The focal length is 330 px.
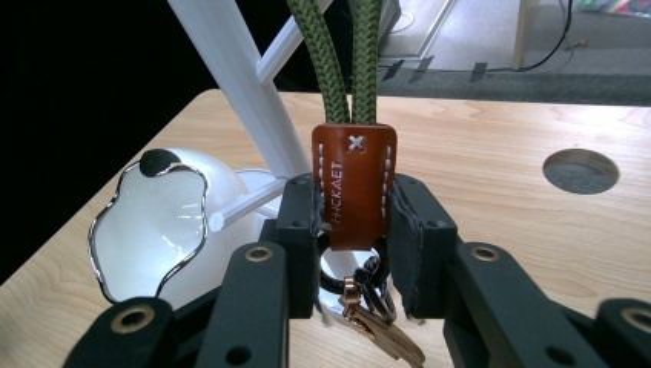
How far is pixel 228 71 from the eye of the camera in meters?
0.123

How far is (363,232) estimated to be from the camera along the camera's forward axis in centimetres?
9.7

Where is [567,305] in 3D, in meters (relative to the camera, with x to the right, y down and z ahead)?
(0.154, 0.078, 0.211)

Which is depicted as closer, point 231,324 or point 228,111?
point 231,324

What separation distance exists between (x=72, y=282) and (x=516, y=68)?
1587mm

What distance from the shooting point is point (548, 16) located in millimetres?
1525

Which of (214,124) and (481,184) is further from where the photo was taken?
(214,124)

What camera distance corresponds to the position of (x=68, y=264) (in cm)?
39.0

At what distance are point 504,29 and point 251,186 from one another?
5.568 feet

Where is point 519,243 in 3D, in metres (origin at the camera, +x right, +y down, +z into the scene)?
(0.144, 0.044, 0.246)

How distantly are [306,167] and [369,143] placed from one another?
3.00 inches

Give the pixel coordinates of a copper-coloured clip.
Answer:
(380, 328)

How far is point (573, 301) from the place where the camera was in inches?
8.33

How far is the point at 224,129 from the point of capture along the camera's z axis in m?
0.476

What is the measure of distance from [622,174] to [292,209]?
0.296 meters

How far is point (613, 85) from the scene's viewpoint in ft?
3.835

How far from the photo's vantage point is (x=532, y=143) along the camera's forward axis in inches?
11.81

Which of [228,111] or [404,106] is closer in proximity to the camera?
[404,106]
